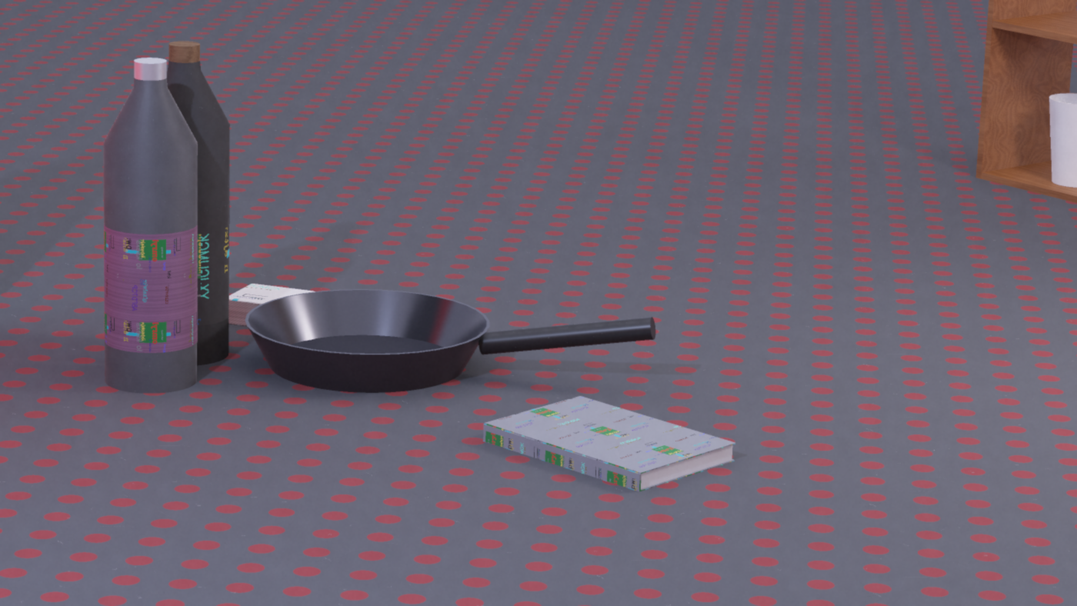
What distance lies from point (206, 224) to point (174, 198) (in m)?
0.107

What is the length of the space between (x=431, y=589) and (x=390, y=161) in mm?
1560

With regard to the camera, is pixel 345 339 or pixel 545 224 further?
pixel 545 224

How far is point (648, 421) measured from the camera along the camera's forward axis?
104.63 inches

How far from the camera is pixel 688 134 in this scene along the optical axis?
3.998m

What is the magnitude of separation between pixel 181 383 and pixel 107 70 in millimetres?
1639

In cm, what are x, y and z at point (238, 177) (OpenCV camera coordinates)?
(-37.8, -15.8, 365.4)

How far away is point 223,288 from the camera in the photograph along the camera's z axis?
284.8 centimetres

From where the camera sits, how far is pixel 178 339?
274.8cm

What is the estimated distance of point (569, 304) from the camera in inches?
122.60

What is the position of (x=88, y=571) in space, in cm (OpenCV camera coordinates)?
(-35.3, 21.1, 228.6)

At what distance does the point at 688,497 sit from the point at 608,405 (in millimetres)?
219

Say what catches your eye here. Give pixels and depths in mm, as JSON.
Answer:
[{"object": "book", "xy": [609, 443], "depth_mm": 2592}, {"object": "bottle", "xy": [150, 240], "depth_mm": 2712}]

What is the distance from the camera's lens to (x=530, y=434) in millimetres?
2608

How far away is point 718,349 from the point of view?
116.59 inches

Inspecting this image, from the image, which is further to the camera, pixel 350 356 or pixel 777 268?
pixel 777 268

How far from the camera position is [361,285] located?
3160 millimetres

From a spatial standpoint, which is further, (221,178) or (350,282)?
(350,282)
